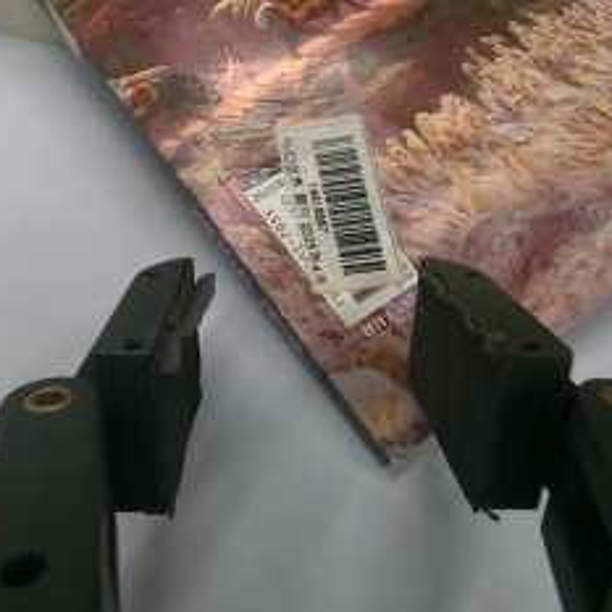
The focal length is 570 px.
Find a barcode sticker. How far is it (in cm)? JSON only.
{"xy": [337, 208], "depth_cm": 11.1}
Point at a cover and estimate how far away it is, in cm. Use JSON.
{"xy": [566, 124], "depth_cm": 12.2}
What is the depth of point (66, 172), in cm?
13.4
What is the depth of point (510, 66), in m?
0.130
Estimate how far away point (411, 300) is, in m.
0.106
